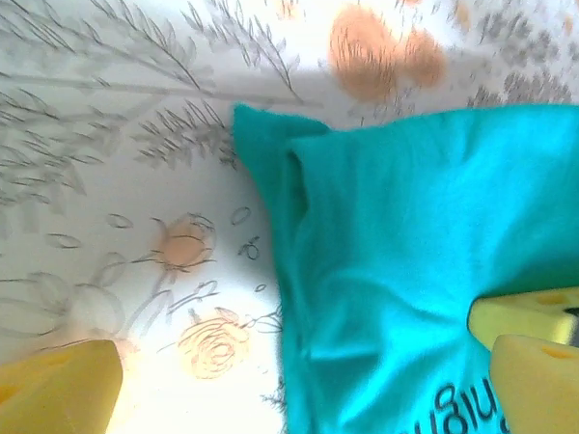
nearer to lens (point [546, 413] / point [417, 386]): Point [546, 413]
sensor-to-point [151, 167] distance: 120 mm
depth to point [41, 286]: 103 mm
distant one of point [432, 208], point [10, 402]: Point [432, 208]
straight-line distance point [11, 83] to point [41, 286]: 56 mm
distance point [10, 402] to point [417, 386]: 121 mm
